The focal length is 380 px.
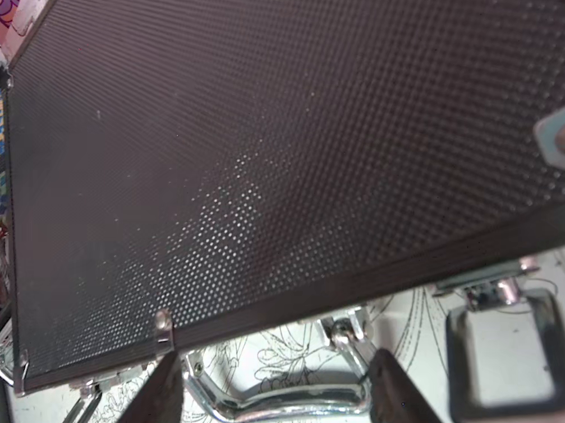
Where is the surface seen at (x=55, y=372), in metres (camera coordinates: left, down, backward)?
(0.113, 0.074, -0.197)

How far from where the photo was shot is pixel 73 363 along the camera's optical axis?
0.610ft

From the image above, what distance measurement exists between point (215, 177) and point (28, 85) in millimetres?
193

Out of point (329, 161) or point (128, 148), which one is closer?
point (329, 161)

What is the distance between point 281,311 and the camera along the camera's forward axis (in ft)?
0.345

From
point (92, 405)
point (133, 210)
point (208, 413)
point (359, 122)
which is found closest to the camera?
point (359, 122)

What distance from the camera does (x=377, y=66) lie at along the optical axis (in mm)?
86

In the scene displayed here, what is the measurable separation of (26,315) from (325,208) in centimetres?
21.3

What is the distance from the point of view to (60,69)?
205 mm

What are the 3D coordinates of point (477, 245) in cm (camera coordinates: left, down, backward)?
(-3.7, 0.6, -7.5)

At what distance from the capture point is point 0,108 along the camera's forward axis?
333mm

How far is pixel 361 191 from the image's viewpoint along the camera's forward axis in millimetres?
89

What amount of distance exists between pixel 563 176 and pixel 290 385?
15.3 centimetres

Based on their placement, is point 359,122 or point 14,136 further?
point 14,136

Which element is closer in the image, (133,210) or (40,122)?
(133,210)

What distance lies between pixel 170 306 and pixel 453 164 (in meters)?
0.103

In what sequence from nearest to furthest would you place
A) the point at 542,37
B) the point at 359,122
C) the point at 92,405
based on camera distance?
the point at 542,37 < the point at 359,122 < the point at 92,405

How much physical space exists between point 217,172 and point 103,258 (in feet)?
0.271

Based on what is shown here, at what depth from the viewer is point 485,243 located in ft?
0.242

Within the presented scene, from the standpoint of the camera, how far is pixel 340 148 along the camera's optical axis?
0.092 m

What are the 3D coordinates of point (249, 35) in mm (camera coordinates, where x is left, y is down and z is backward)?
(11, -52, -113)

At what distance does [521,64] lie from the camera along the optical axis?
0.068 m
